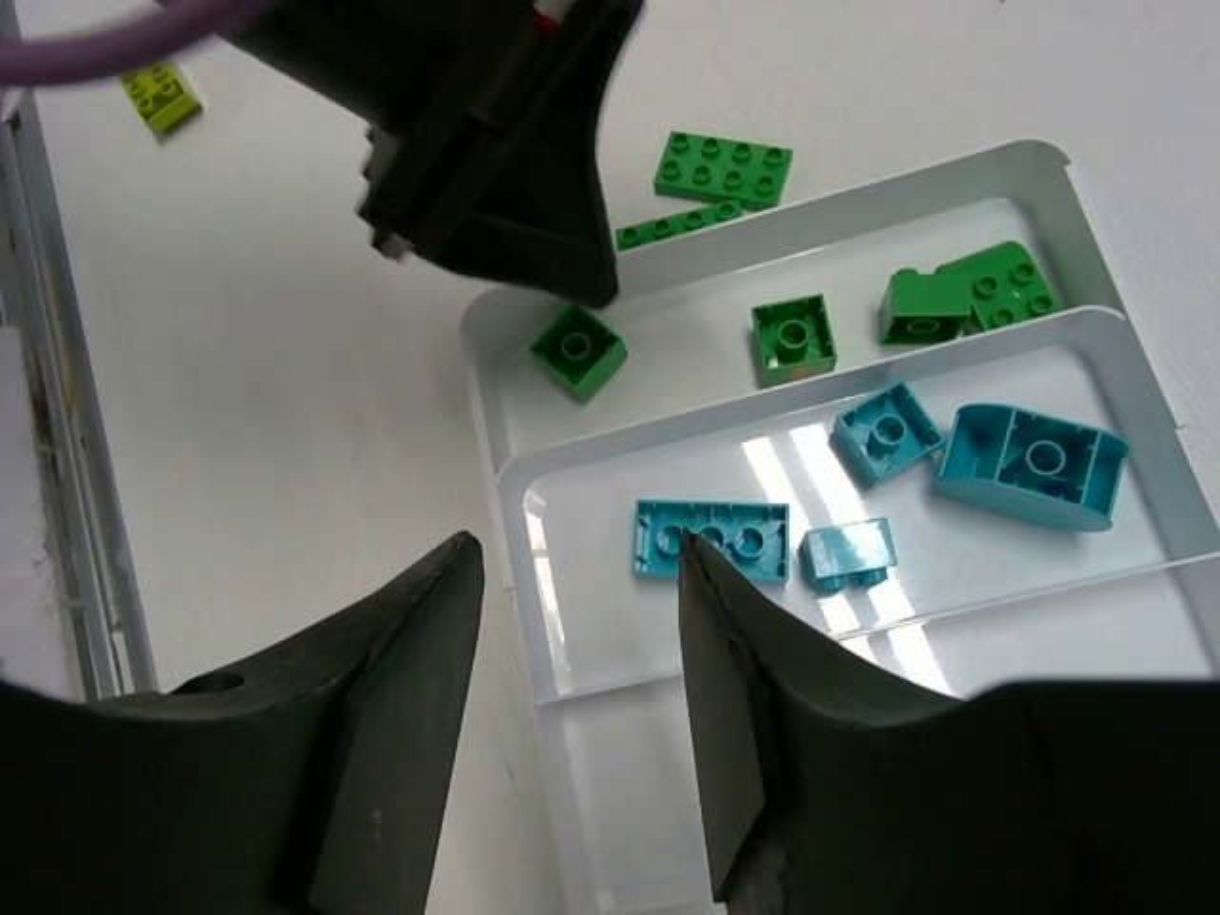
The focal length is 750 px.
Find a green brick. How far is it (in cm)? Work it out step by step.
Position in the image: (710, 170)
Edges: (661, 161), (783, 181)
Span in the image = sqrt((783 - 661)^2 + (181 - 161)^2) = 124 px
True span: about 6.2 cm
Depth = focal length * true span / span in the image = 750 * 6.2 / 124 = 37.5 cm
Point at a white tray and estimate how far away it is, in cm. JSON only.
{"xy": [994, 599], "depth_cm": 30.5}
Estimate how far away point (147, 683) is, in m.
0.374
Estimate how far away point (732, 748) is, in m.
0.085
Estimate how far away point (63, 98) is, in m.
0.487
